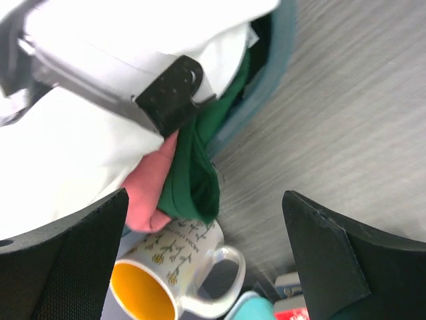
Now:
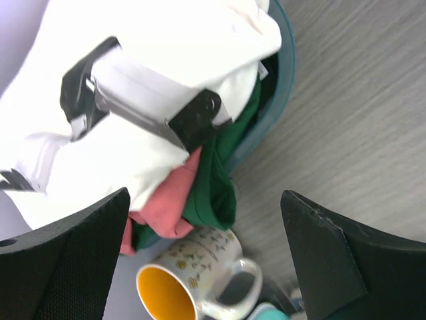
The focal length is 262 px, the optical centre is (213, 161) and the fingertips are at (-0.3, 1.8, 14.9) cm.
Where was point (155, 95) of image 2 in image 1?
[116, 62]
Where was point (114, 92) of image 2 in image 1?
[59, 58]
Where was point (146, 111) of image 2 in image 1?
[104, 84]
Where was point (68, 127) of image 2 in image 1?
[7, 103]
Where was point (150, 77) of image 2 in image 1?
[108, 38]
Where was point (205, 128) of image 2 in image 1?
[183, 107]
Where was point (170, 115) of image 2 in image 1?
[138, 90]
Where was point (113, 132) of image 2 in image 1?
[61, 110]
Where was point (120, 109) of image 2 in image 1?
[68, 81]
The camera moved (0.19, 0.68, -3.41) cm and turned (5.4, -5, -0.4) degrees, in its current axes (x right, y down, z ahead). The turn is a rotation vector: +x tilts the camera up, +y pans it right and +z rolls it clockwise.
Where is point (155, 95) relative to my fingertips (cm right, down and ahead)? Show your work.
Same point in image 1: (116, 62)
Lens distortion: small
Without the rotation = (116, 62) rotated by (-5.4, 5, 0.4) degrees = (144, 91)
Disparity in x = 144 - 155 = -11 px
Pixels from centre = 144 - 213 = -69 px
Depth = (focal length × move right - pixels from centre × move ahead) / disparity = (262 × 0.19 - (-69) × (-3.41)) / (-11) = (49.78 - 235.29) / (-11) = -185.51 / (-11) = 16.9 cm
Right of the camera = (x - centre x) × depth / focal length = (155 - 213) × 16.9 / 262 = -3.7 cm
Down from the camera = (y - centre y) × depth / focal length = (95 - 161) × 16.9 / 262 = -4.3 cm
From the fingertips = (right, down, depth) - fingertips = (-3.7, -4.3, 16.9) - (-0.3, 1.8, 14.9) = (-3.4, -6.1, 2.0) cm
If I closed now, would that point be between the fingertips? no
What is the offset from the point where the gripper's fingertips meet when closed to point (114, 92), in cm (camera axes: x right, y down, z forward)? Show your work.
Same point in image 1: (59, 58)
Lens distortion: small
Without the rotation = (59, 58) rotated by (-5.4, 5, 0.4) degrees = (93, 89)
Disparity in x = 93 - 114 = -21 px
Pixels from centre = 93 - 213 = -120 px
Depth = (focal length × move right - pixels from centre × move ahead) / disparity = (262 × 0.19 - (-120) × (-3.41)) / (-21) = (49.78 - 409.2) / (-21) = -359.42 / (-21) = 17.1 cm
Right of the camera = (x - centre x) × depth / focal length = (114 - 213) × 17.1 / 262 = -6.5 cm
Down from the camera = (y - centre y) × depth / focal length = (92 - 161) × 17.1 / 262 = -4.5 cm
From the fingertips = (right, down, depth) - fingertips = (-6.5, -4.5, 17.1) - (-0.3, 1.8, 14.9) = (-6.2, -6.3, 2.2) cm
If I closed now, would that point be between the fingertips? no
